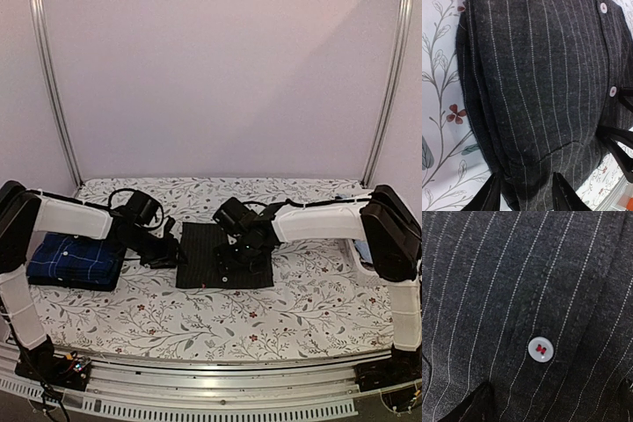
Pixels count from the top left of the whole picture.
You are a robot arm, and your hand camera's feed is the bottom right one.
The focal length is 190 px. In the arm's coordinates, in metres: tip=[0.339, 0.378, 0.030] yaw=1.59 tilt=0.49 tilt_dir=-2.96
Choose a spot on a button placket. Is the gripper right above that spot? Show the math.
Button placket: at (558, 289)
Going straight down, the gripper lands at: (555, 392)
Gap right in the picture ≈ 0.004 m
Gap up in the picture ≈ 0.054 m
Picture right, in the arm's axes = (cos(yaw), sin(yaw)) = (cos(1.59), sin(1.59)) = (-0.019, 1.000)
Picture up, in the arm's axes = (-sin(yaw), cos(yaw)) = (-1.000, -0.019)
Move = gap right * picture right + gap up * picture up = 0.004 * (-0.019, 1.000) + 0.054 * (-1.000, -0.019) = (-0.054, 0.003) m
New position = tip + move = (0.339, 0.378) + (-0.054, 0.003) = (0.285, 0.381) m
Distance to move = sqrt((-0.054)^2 + 0.003^2) = 0.054 m
Lined up (within 0.02 m)? 0.054 >= 0.02, so no
